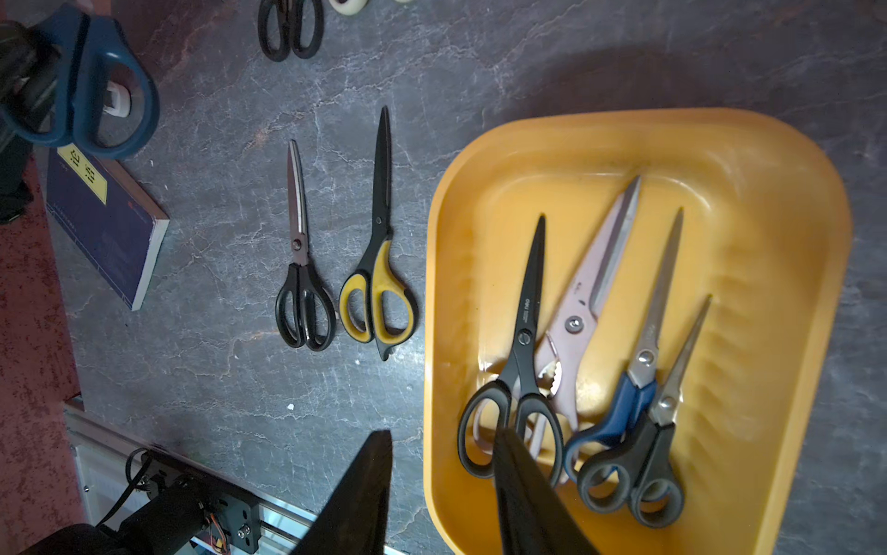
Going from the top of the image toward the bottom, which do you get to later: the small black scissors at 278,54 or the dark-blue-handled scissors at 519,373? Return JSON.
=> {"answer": "the dark-blue-handled scissors"}
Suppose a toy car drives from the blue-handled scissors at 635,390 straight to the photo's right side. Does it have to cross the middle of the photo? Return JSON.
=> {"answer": "no"}
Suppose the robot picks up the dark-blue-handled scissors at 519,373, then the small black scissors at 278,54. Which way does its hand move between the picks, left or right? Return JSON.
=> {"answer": "left"}
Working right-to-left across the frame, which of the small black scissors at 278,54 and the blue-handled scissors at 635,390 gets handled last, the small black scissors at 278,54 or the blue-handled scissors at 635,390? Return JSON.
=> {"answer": "the small black scissors"}
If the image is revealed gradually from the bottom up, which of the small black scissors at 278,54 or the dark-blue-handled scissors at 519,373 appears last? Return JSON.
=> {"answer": "the small black scissors"}
